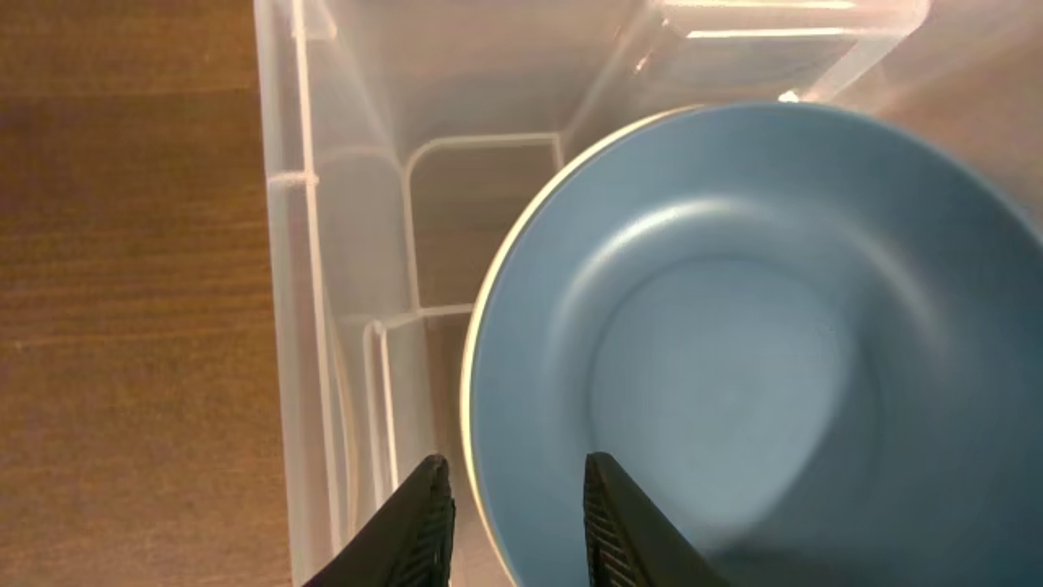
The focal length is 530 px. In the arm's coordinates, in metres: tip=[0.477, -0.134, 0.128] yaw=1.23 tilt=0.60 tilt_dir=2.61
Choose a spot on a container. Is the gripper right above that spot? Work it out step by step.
Container: at (435, 98)
Going straight down, the gripper lands at: (492, 433)
Offset right in the picture ≈ -0.024 m
Offset up in the picture ≈ 0.139 m
Picture right, in the arm's axes = (cos(yaw), sin(yaw)) = (cos(1.23), sin(1.23)) = (0.334, 0.942)
Picture up, in the arm's axes = (-sin(yaw), cos(yaw)) = (-0.942, 0.334)
Move = offset right × picture right + offset up × picture up = -0.024 × (0.334, 0.942) + 0.139 × (-0.942, 0.334) = (-0.139, 0.024) m
New position = tip + move = (0.477, -0.134) + (-0.139, 0.024) = (0.338, -0.110) m
Length of the move = √((-0.139)² + 0.024²) = 0.141 m
Lined up (within 0.02 m)? 0.141 ≥ 0.02, so no
